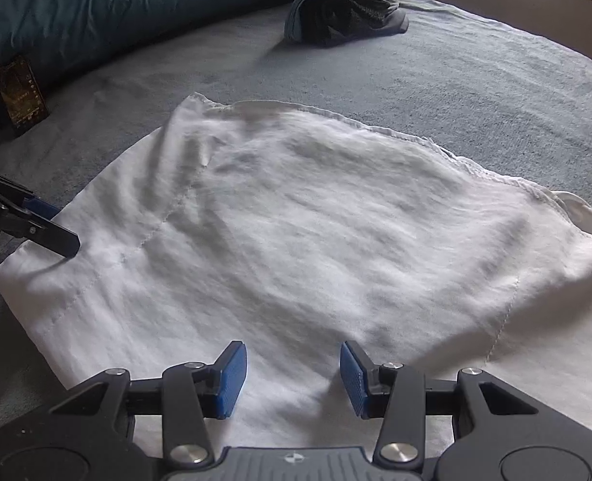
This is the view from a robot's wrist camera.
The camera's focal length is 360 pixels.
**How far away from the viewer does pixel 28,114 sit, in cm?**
Approx. 49.5 centimetres.

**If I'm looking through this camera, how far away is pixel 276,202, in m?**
Approx. 0.238 metres.

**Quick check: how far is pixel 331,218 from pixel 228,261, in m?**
Approx. 0.070 metres.

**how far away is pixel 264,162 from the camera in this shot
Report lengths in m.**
Approx. 0.266 metres.

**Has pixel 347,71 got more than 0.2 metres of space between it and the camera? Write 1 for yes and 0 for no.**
1

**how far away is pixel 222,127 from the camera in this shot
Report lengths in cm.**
Approx. 31.1 centimetres.

